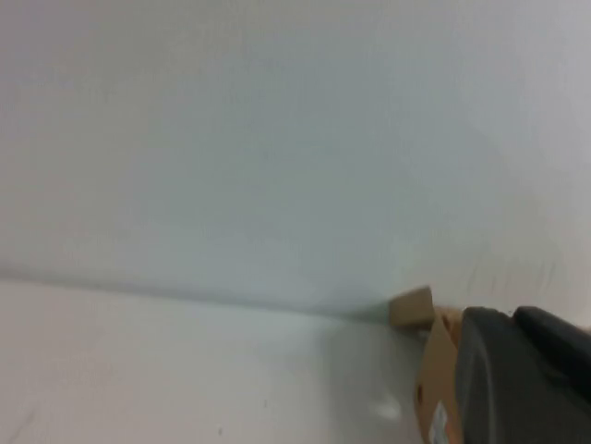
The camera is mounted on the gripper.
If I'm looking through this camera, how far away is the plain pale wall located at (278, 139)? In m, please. 0.709 m
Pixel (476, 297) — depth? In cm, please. 85.5 cm
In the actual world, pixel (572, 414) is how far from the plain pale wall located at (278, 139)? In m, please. 0.658 m
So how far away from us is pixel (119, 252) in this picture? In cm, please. 77.8 cm
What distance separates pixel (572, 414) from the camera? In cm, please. 6.9 cm
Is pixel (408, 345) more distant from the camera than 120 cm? no
